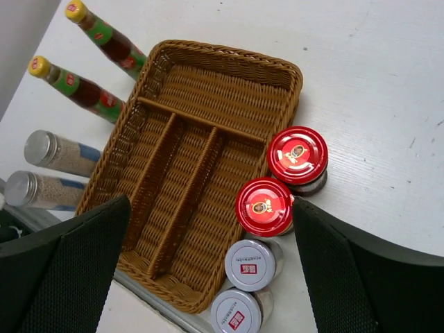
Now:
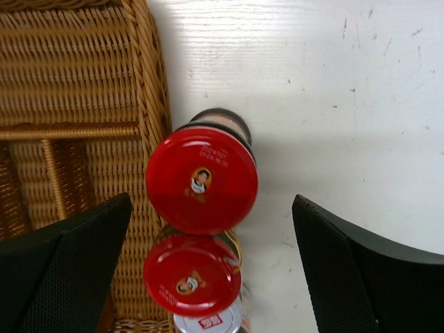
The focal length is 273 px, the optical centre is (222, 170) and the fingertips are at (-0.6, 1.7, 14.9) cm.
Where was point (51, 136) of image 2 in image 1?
[220, 126]
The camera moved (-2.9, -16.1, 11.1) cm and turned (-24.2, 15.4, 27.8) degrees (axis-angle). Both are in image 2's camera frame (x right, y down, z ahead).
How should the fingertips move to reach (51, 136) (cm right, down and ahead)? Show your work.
In image 1: (220, 126)
Lens distortion: small
Without the rotation = (220, 126) rotated by (24.2, -15.4, -27.8) degrees = (81, 17)
Parallax in y = 17 - 136 = -119 px
Pixels from centre = 17 - 170 = -153 px
Depth = (focal length * move down - pixels from centre * move ahead) / parallax = (273 * (-16.1) - (-153) * 11.1) / (-119) = (-4395.3 - (-1698.3)) / (-119) = -2697 / (-119) = 22.7 cm
Right of the camera ~ -14.4 cm
Down from the camera ~ -2.9 cm
Offset = (right, down, depth) - fingertips = (-14.4, -2.9, 22.7) - (-0.6, 1.7, 14.9) = (-13.8, -4.6, 7.8) cm
If I closed now, would that point be between the fingertips? no
